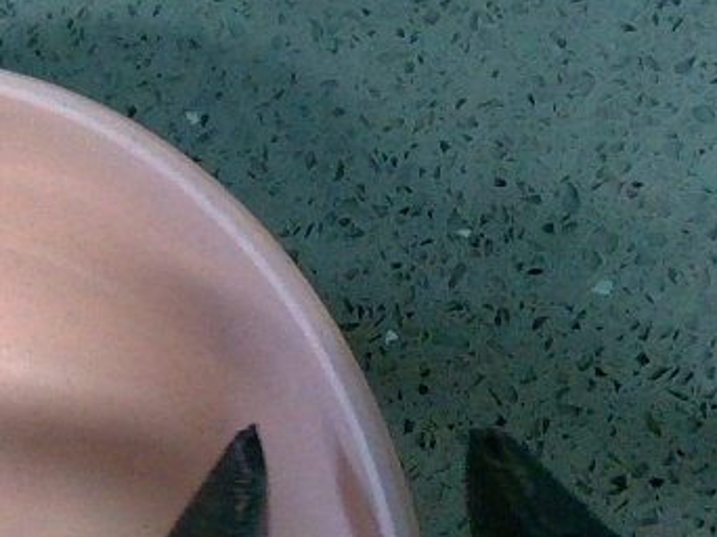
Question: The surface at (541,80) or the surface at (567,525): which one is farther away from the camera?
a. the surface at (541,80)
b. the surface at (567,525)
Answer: a

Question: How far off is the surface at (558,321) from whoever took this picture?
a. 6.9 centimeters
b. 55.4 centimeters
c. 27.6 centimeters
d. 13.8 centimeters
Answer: d

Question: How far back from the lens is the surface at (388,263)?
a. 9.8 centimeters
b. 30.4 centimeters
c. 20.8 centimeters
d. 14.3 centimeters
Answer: d

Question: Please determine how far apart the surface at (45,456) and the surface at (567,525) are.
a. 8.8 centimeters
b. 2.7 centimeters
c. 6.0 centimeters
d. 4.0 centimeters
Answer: a

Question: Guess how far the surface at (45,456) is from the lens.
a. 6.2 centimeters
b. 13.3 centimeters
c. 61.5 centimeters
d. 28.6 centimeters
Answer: b

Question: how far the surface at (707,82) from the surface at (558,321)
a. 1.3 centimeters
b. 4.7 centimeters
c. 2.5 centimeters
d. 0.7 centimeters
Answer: b

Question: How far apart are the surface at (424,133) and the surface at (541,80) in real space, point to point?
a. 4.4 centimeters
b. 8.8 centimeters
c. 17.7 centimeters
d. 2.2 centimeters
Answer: d

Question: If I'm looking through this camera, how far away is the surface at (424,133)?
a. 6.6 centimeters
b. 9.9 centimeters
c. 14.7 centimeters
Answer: c

